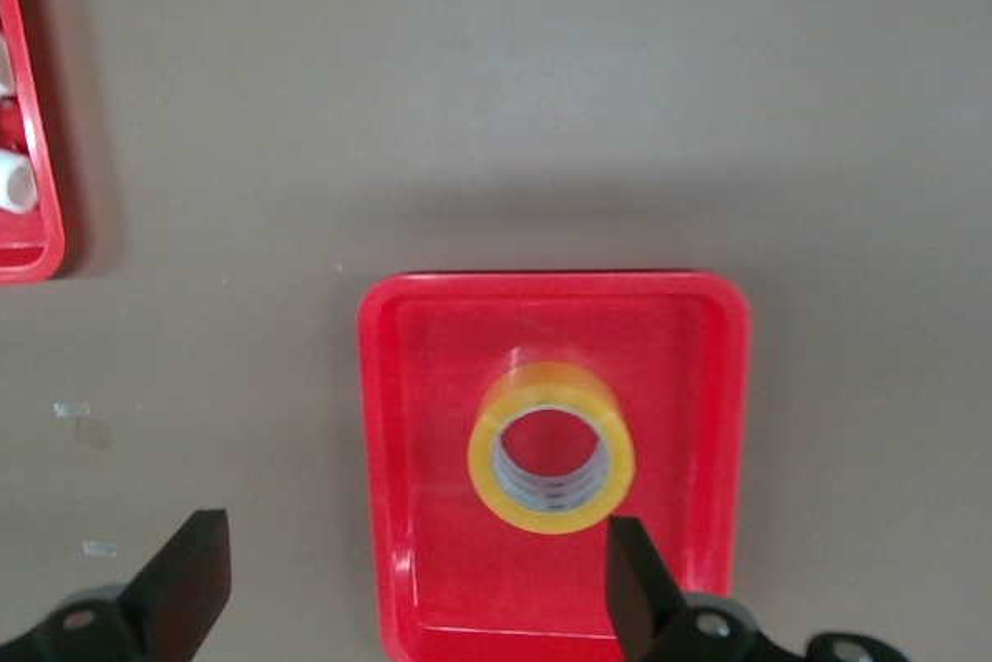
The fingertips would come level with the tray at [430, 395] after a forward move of 32.1 cm.
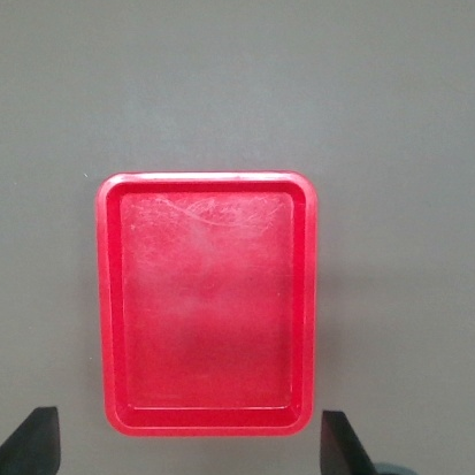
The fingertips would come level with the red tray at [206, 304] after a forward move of 41.1 cm.
